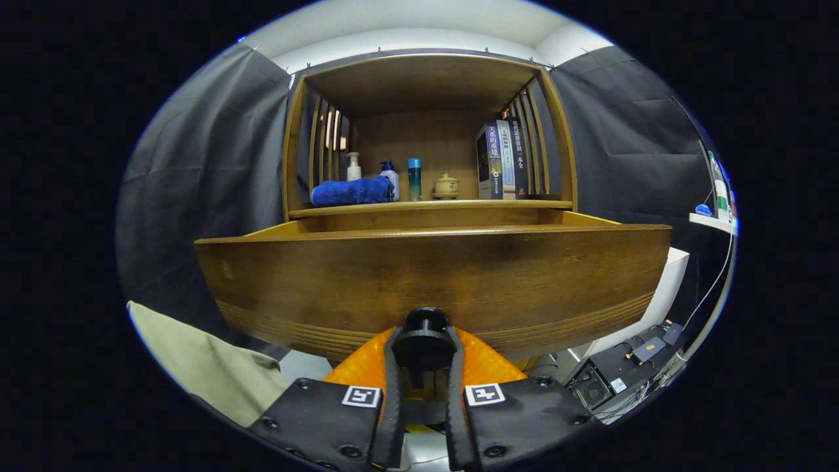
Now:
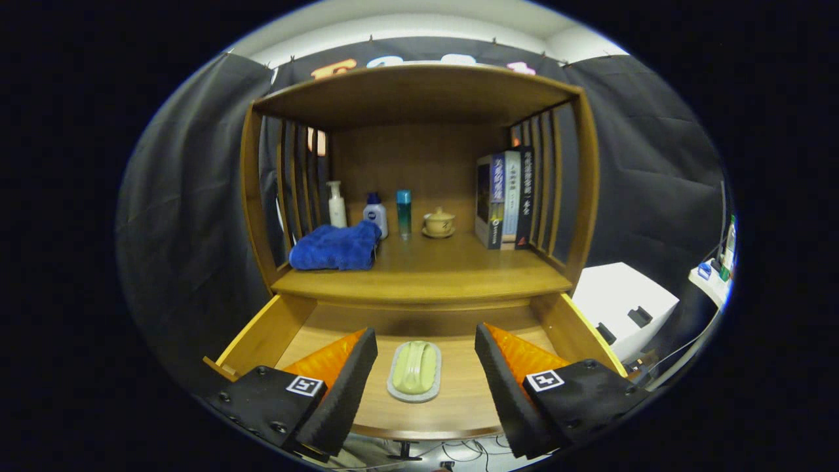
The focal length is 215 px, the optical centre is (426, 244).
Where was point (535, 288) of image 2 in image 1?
[537, 203]
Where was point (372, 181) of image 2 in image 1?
[386, 157]
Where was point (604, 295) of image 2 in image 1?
hidden
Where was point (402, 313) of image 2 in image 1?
hidden
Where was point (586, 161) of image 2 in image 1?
[553, 108]
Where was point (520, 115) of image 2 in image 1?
[506, 98]
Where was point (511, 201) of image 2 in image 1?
[506, 157]
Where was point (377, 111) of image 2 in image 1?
[393, 96]
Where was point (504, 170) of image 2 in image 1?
[497, 134]
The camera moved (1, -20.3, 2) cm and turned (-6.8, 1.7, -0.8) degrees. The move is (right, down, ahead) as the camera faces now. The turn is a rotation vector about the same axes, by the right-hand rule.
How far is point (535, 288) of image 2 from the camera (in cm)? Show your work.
Same point in image 1: (537, 203)
Lens distortion: too large to triangulate
Depth ≈ 30.7 cm
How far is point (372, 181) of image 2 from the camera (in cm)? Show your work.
Same point in image 1: (386, 157)
Lens distortion: too large to triangulate
Depth ≈ 58.3 cm
